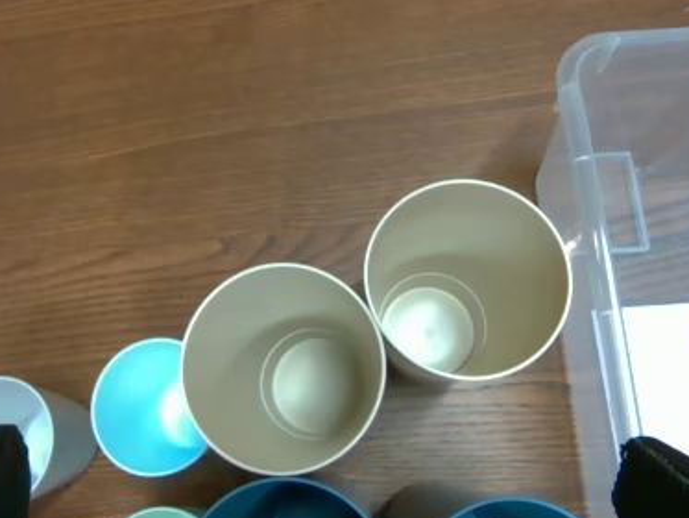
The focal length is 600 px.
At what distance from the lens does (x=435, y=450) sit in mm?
408

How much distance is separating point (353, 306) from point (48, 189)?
322 millimetres

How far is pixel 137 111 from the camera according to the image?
488mm

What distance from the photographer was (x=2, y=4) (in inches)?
20.66

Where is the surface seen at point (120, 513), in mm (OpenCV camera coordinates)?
(-153, 173, 407)

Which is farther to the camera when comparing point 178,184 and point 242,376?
point 178,184

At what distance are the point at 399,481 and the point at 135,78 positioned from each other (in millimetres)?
379

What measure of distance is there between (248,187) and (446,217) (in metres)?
0.200

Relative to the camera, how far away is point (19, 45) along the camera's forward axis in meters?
0.512

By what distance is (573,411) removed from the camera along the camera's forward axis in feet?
1.345

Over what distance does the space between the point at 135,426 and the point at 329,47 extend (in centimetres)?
32.8

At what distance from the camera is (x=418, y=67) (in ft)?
1.589

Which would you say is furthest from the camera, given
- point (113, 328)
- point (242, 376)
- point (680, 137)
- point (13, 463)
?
point (113, 328)

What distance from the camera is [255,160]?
0.471 metres

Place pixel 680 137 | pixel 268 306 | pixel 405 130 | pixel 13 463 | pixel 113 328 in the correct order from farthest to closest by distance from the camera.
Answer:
pixel 405 130 > pixel 113 328 > pixel 680 137 > pixel 268 306 > pixel 13 463

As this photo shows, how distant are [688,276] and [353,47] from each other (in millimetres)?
307

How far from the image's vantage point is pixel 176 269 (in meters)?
0.451

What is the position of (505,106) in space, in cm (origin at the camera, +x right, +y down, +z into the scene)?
(12.6, -12.0, 47.1)

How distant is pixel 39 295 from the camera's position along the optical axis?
1.481ft

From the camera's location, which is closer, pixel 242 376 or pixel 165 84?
pixel 242 376

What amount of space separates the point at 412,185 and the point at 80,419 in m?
0.284

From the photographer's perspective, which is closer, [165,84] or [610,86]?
[610,86]

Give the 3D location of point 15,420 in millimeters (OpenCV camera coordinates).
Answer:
(-207, 102, 373)
